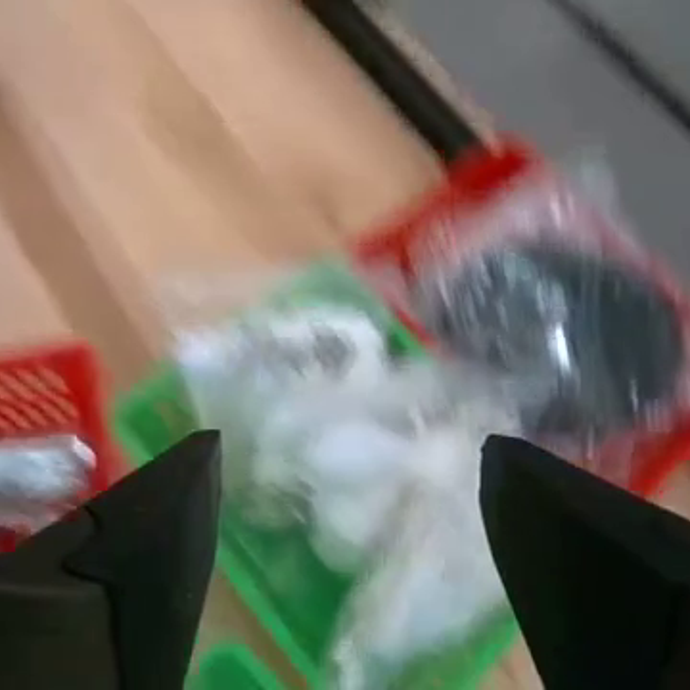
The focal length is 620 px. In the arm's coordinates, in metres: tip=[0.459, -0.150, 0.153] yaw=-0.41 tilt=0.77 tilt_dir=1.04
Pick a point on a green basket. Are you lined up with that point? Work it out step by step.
Green basket: pixel (294, 593)
Where the gripper would land, going straight down: (283, 537)
Offset right in the picture ≈ 0.003 m
Offset up in the picture ≈ -0.019 m
Picture right, in the arm's axes = (cos(yaw), sin(yaw)) = (cos(-0.41), sin(-0.41)) = (0.917, -0.399)
Picture up, in the arm's axes = (-sin(yaw), cos(yaw)) = (0.399, 0.917)
Move = offset right × picture right + offset up × picture up = 0.003 × (0.917, -0.399) + (-0.019) × (0.399, 0.917) = (-0.005, -0.019) m
Target = tip + move = (0.459, -0.150) + (-0.005, -0.019) = (0.454, -0.169) m
Distance to move = √((-0.005)² + (-0.019)²) = 0.01965 m
Lined up (within 0.02 m)? 0.01965 < 0.02, so yes
